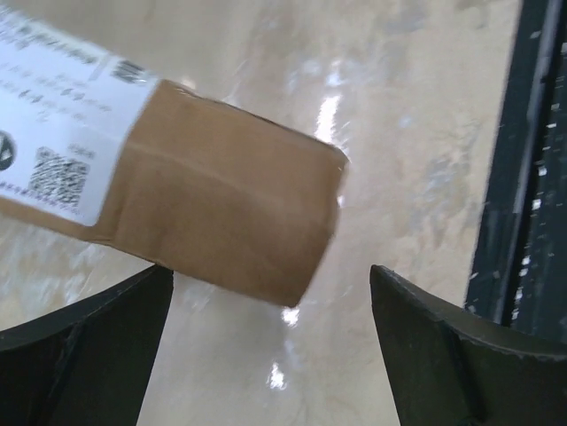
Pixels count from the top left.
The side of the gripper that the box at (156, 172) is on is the left.
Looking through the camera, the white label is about 4 inches away.
